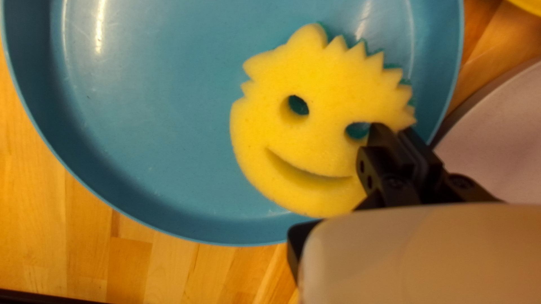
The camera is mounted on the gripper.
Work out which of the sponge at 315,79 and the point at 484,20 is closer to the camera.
Should be the sponge at 315,79.
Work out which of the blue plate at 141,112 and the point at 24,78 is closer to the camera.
Should be the point at 24,78.
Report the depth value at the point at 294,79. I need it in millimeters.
Depth: 151 mm.
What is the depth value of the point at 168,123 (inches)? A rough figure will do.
Approximately 8 in.
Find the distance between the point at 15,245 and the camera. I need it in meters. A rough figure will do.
0.25 m, roughly.
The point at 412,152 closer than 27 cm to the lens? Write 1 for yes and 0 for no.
1
